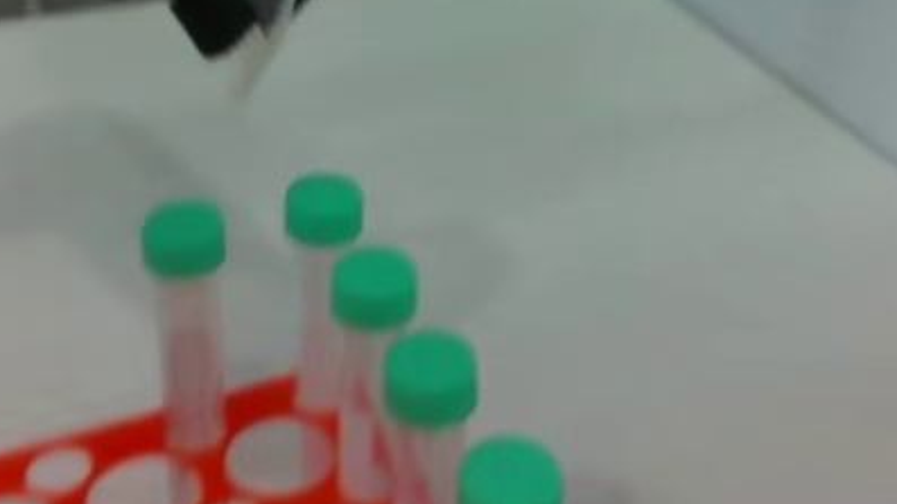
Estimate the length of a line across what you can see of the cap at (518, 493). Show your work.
Real size ≈ 2.0 cm
Edge pixels: (459, 493), (563, 493)
Size in pixels = 563 − 459 = 104 px
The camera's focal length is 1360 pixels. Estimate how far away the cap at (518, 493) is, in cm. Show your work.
Distance = focal length × real size / size in pixels = 1360 × 2.0 / 104 = 26.2 cm
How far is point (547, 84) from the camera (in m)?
0.669
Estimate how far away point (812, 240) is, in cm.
55.6
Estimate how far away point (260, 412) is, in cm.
38.0
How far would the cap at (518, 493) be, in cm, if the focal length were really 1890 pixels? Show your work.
Distance = focal length × real size / size in pixels = 1890 × 2.0 / 104 = 36.3 cm
